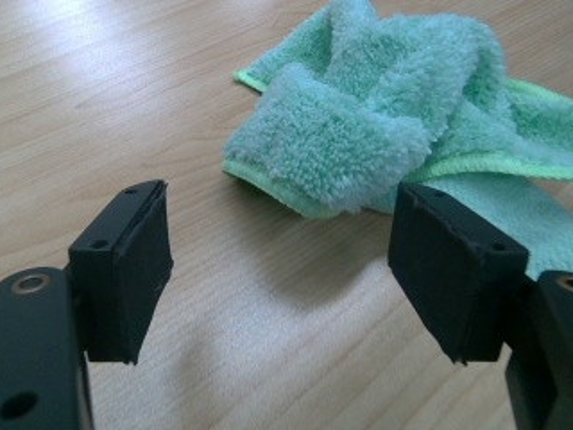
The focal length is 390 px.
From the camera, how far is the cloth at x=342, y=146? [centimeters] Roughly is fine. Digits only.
11
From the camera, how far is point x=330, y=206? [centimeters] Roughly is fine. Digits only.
12
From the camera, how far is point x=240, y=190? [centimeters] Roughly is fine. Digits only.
17
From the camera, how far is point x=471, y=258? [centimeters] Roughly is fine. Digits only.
8
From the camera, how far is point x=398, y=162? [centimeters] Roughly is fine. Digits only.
12
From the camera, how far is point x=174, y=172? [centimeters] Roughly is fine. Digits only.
17
